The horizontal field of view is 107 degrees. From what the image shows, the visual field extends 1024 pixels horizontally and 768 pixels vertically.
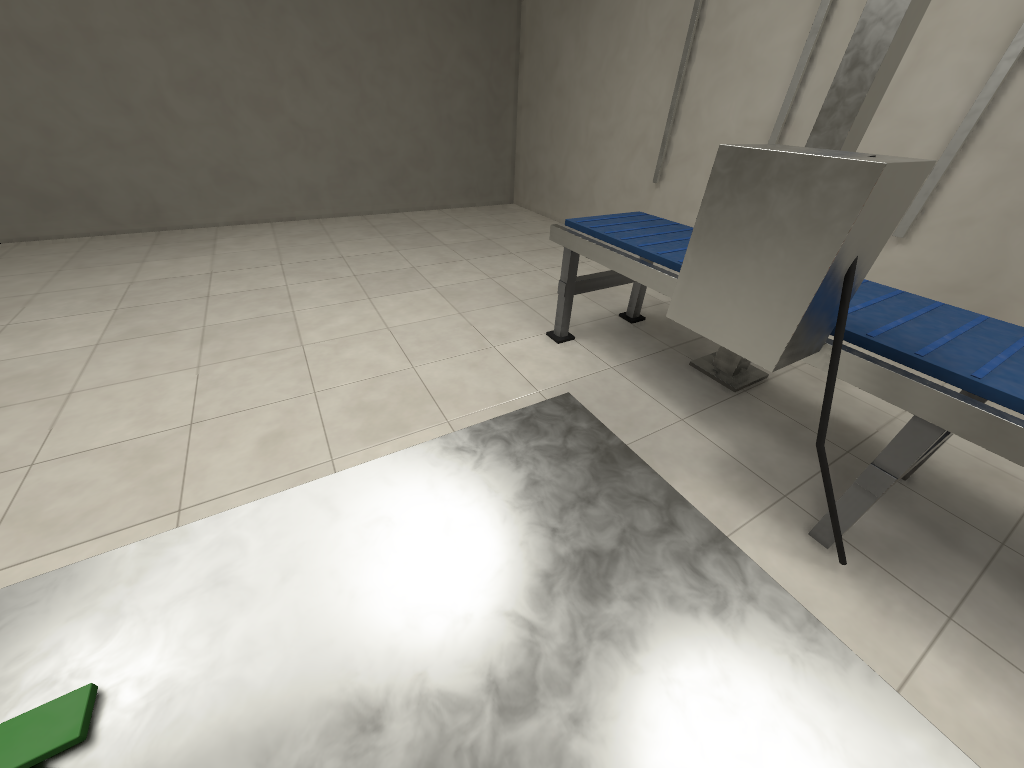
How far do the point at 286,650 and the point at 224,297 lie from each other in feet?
11.965

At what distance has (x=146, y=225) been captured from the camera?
4528 mm

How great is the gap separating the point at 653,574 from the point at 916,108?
3618 millimetres

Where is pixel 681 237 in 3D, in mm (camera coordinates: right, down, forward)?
(1022, -883, 2277)

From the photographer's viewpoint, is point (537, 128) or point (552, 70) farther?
point (537, 128)

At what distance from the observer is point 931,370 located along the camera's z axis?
120.1 centimetres

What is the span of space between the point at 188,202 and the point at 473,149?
3.870m

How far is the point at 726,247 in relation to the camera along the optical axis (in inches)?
49.61

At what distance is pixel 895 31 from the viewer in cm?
150.7

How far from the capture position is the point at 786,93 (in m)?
2.956

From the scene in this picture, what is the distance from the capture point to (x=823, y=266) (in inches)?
41.11

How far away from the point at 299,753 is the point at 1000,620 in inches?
88.86

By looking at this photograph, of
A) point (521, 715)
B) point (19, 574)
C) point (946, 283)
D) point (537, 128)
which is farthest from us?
point (537, 128)

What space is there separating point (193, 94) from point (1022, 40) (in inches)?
264.09

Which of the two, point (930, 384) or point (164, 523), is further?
point (164, 523)

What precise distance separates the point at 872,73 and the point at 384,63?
530.3 cm

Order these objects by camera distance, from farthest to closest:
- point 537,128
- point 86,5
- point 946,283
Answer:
point 537,128, point 86,5, point 946,283

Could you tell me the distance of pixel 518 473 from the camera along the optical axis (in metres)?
0.732

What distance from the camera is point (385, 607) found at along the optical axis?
53.0 centimetres

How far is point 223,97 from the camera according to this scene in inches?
168.68

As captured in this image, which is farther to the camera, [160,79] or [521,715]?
[160,79]

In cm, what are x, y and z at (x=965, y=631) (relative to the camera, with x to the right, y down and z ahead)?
(159.6, 87.1, 132.9)

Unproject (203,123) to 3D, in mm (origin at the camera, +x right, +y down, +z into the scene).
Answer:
(-3524, -2976, 4315)
